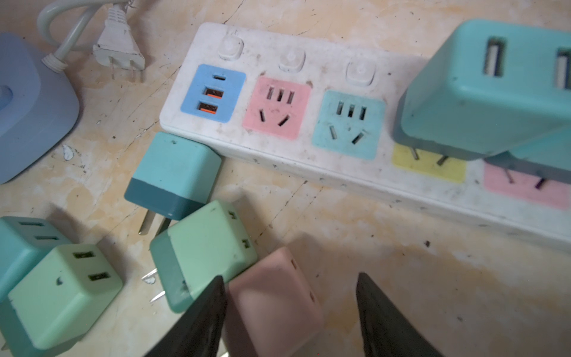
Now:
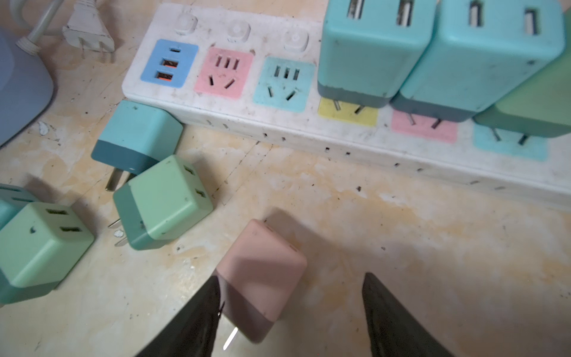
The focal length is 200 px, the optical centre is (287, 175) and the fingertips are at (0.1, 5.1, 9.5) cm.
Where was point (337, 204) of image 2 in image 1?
[402, 261]
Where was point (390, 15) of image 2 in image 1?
[545, 75]
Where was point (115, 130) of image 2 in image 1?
[152, 167]
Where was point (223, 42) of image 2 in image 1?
[275, 71]
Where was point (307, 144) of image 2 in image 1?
[373, 194]
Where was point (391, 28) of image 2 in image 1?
[544, 91]
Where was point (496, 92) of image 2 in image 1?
out of view
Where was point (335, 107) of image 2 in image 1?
[412, 155]
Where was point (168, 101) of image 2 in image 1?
[212, 138]
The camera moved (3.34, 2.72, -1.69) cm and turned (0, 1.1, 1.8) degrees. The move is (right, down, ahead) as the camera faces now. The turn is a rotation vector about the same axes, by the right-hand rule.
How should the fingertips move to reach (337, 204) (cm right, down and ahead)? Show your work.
Same point in image 1: (402, 261)
Lens distortion: small
Corrected for the turn = (402, 261) rotated by (0, -1.1, -1.8) degrees = (400, 257)
Shift in x = 400 - 337 = 63 px
Pixels from centre = 400 - 287 = 113 px
Depth = (focal length * move right - pixels from centre * move ahead) / shift = (200 * 3.34 - 113 * (-1.69)) / 63 = (668 - (-190.97)) / 63 = 858.97 / 63 = 13.6 cm
Right of the camera ~ 3.4 cm
Down from the camera ~ 1.8 cm
From the fingertips = (right, down, depth) - fingertips = (3.4, 1.8, 13.6) - (0.1, 5.1, 9.5) = (3.3, -3.3, 4.1) cm
Between the fingers? no
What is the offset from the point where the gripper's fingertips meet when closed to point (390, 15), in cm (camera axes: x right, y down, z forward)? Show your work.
Same point in image 1: (545, 75)
Lens distortion: small
Corrected for the turn = (545, 75) rotated by (0, -1.1, -1.8) degrees = (532, 70)
Shift in x = 532 - 390 = 142 px
Pixels from centre = 532 - 287 = 245 px
Depth = (focal length * move right - pixels from centre * move ahead) / shift = (200 * 3.34 - 245 * (-1.69)) / 142 = (668 - (-414.05)) / 142 = 1082.05 / 142 = 7.6 cm
Right of the camera ~ 3.9 cm
Down from the camera ~ -5.7 cm
From the fingertips = (right, down, depth) - fingertips = (3.9, -5.7, 7.6) - (0.1, 5.1, 9.5) = (3.8, -10.8, -1.9) cm
Between the fingers? no
